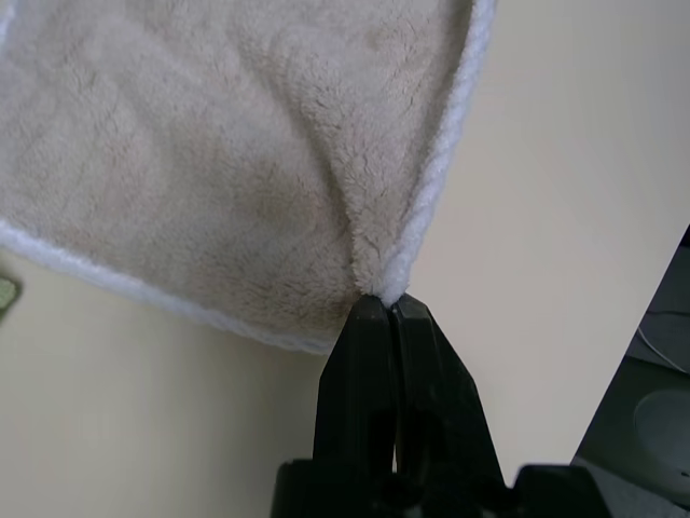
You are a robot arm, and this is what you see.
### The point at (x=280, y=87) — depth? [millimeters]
187 mm

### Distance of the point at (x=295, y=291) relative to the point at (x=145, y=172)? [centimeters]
8.6 cm

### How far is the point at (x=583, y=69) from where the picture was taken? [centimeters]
20.7 cm

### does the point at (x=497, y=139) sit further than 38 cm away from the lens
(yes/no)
no

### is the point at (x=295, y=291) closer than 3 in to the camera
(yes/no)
no

